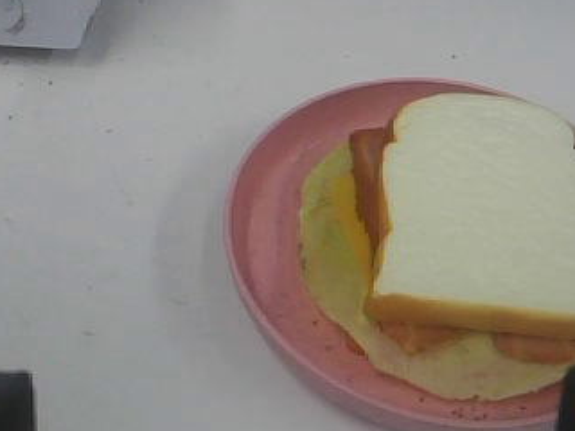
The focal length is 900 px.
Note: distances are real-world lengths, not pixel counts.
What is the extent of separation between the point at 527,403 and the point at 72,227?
23.3 cm

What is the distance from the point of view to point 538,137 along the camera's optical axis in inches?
17.07

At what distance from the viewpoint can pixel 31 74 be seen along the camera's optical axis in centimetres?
52.7

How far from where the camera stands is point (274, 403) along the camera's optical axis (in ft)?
1.284

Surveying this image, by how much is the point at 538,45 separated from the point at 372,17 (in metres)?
0.106

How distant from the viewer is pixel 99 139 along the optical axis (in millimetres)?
495

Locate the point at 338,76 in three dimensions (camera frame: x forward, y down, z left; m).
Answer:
(0.539, -0.084, -0.031)

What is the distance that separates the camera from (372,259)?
0.396 meters

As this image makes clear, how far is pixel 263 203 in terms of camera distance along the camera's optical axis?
45.0 centimetres

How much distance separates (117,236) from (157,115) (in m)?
0.090

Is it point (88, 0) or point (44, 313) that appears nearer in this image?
point (44, 313)

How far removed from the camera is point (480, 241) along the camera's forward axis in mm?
388

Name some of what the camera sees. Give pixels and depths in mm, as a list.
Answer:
- sandwich (489, 227): 393 mm
- round pink plate (261, 236): 440 mm

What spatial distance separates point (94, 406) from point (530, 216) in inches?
8.19

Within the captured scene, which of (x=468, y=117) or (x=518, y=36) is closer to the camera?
(x=468, y=117)

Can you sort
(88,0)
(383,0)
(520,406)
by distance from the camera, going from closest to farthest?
(520,406), (88,0), (383,0)

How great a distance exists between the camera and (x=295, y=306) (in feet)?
1.364

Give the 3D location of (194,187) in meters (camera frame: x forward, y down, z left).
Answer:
(0.474, -0.015, 0.049)
